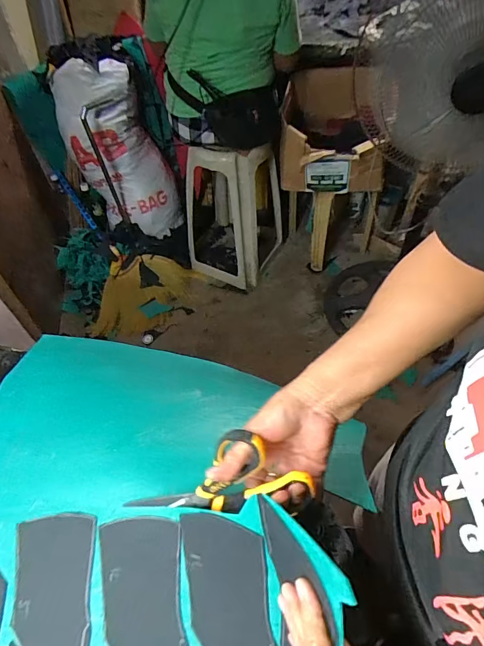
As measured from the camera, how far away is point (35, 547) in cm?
42.6

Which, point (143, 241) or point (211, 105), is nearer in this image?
point (211, 105)

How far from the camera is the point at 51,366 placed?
599 mm

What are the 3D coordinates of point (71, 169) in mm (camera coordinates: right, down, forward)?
(-789, -708, 1819)

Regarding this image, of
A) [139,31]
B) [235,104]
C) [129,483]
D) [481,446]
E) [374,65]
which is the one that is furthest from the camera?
[139,31]

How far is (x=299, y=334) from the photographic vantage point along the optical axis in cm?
148.3

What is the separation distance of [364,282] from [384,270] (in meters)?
0.097

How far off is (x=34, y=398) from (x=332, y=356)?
42.4 cm

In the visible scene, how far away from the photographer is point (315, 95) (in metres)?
1.391

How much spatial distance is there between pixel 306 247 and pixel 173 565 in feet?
5.166

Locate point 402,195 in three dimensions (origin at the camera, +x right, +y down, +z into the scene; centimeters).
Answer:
(66.3, -52.6, 162.7)

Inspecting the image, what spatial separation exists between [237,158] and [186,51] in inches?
13.13

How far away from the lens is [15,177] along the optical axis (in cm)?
151.6

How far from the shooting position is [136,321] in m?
1.584

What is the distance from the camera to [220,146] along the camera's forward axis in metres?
1.312

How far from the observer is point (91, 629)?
389 mm

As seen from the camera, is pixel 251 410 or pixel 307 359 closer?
pixel 251 410

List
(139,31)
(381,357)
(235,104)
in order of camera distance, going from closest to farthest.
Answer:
1. (381,357)
2. (235,104)
3. (139,31)

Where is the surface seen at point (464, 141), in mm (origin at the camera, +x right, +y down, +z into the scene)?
(486, -396, 861)

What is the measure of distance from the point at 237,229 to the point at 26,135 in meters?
0.978

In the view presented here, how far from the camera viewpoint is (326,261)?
1.709 metres

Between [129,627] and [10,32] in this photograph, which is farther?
[10,32]

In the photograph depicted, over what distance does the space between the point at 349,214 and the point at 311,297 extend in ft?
1.732
